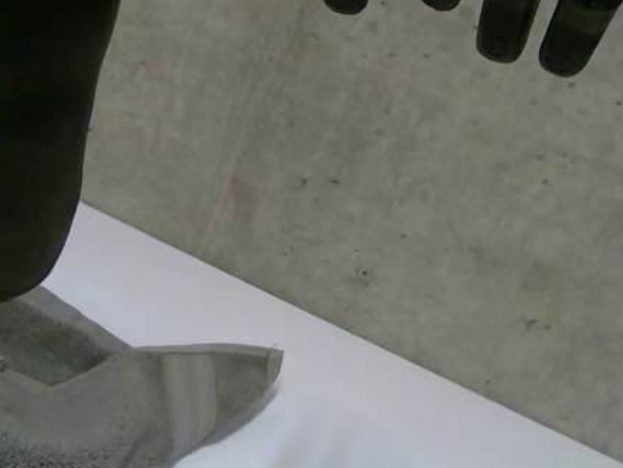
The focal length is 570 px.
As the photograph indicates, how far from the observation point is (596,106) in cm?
59.7

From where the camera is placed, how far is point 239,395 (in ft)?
1.592

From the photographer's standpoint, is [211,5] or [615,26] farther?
[211,5]

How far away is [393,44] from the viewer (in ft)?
2.119

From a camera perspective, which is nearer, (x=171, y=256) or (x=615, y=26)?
(x=615, y=26)

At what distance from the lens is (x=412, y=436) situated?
1.801 ft

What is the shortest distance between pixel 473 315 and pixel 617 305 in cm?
15.8

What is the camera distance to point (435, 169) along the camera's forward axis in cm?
65.7

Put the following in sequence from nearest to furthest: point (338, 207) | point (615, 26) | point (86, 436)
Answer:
point (86, 436) → point (615, 26) → point (338, 207)

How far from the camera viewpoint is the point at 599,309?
0.631 m

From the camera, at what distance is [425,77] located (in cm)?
64.2

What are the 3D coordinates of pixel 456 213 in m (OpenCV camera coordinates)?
(0.168, -0.025, 0.659)

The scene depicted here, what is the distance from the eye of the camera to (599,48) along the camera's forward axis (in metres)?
0.584

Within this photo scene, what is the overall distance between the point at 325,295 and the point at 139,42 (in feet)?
1.333

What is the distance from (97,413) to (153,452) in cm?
5.0

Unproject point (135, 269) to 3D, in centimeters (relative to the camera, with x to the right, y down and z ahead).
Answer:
(-20.6, 4.1, 67.2)

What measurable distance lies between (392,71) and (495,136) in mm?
139

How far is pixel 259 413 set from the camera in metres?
0.503

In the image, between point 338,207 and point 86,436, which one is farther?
point 338,207

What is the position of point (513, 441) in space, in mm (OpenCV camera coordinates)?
(218, 223, 611)

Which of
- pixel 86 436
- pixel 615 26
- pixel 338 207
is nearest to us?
pixel 86 436

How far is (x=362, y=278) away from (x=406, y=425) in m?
0.197

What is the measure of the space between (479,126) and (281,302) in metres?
0.322
